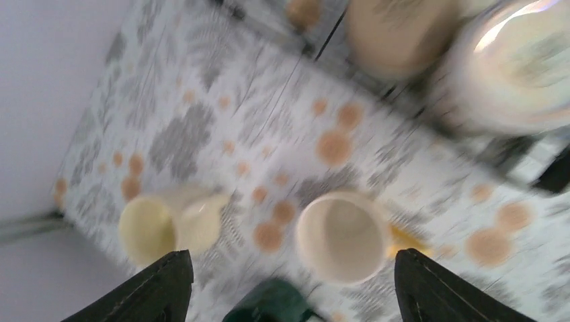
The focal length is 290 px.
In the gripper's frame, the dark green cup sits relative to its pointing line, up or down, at 20.9 centimetres down.
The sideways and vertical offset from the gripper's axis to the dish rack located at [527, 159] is 23.9 centimetres to the right and 5.0 centimetres down.
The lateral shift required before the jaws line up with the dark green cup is 1.8 centimetres to the left.
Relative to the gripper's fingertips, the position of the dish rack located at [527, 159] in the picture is higher.
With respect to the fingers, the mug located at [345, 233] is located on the right.
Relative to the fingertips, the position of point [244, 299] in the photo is lower.
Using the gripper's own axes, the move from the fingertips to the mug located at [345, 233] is 6.5 centimetres to the right, 15.1 centimetres down and 20.4 centimetres forward.
